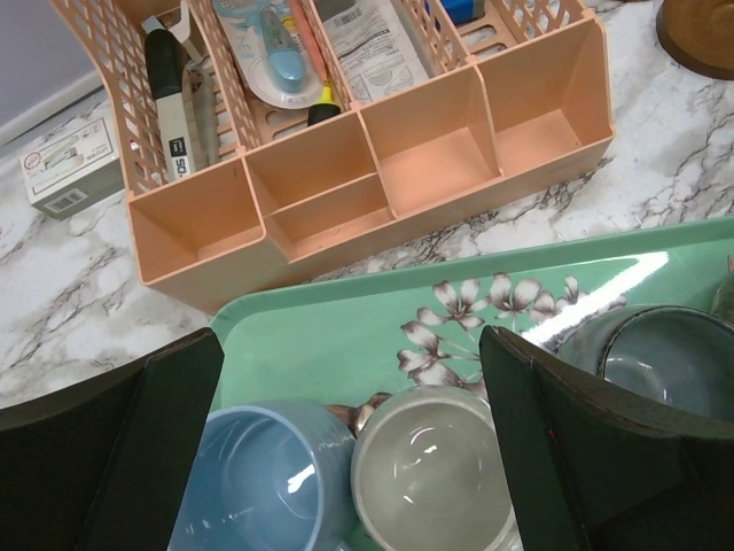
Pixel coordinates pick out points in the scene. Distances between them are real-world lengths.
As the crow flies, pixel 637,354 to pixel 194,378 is 26 centimeters.
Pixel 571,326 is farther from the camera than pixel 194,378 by 18 centimeters.
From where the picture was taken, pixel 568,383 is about 9 centimeters away.
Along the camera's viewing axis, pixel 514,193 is 34 centimeters out.
